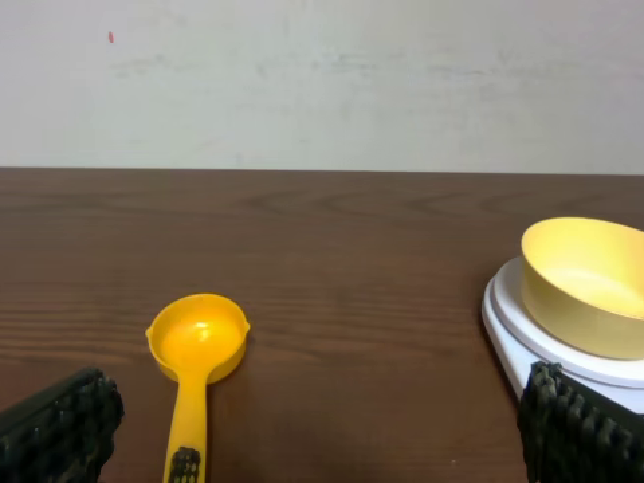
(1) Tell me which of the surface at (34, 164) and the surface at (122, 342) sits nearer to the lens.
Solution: surface at (122, 342)
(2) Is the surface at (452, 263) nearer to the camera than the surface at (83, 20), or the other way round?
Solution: surface at (452, 263)
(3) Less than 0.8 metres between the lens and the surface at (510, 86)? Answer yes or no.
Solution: yes
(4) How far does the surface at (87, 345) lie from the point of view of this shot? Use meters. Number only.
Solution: 0.312
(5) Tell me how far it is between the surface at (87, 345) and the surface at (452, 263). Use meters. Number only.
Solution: 0.317
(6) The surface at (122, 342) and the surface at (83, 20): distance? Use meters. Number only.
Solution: 0.403
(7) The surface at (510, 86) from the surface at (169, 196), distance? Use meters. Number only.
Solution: 0.462
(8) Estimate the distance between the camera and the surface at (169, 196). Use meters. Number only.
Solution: 0.516
